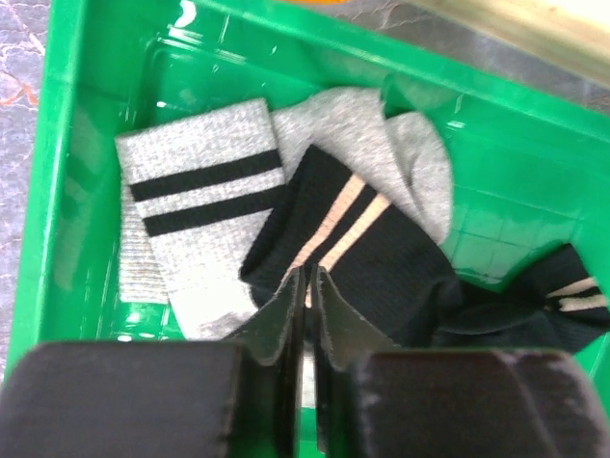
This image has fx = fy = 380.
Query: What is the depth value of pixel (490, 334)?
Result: 21.2 centimeters from the camera.
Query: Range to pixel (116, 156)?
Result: I'd say 18.2 centimeters.
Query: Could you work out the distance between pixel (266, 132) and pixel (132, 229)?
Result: 8.3 centimeters or so.
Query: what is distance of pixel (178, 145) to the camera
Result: 18.3 centimeters from the camera.
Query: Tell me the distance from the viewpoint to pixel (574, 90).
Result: It's 22.4 centimeters away.
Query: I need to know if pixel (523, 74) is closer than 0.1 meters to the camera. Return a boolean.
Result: False
